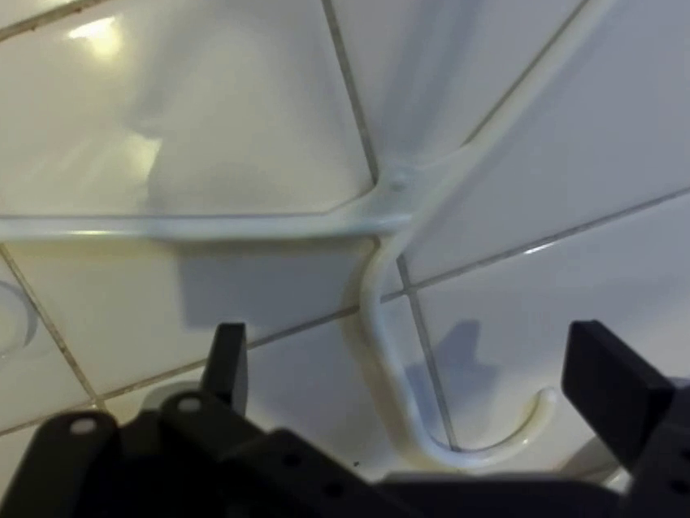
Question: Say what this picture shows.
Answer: A white clothes hanger lies on white tiles, with the black fingers of a gripper at the bottom of the view.

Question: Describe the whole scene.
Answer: Part of a white hanger rests on a surface of glossy white tiles with darker grout lines, its hook pointing toward the bottom of the view. Black gripper parts come in along the bottom edge, with one finger on each side of the hook. Soft shadows fall across the tiles, and light reflects off them at the upper left.

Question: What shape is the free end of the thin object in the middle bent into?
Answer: A curved hook

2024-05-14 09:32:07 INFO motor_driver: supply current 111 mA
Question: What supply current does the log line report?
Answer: The log line reports a supply current of 111 mA.

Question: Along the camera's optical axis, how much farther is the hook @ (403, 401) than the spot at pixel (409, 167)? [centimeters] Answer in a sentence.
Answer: With the spot at pixel (409, 167) set to zero depth, the hook @ (403, 401) sits at 3.0cm.

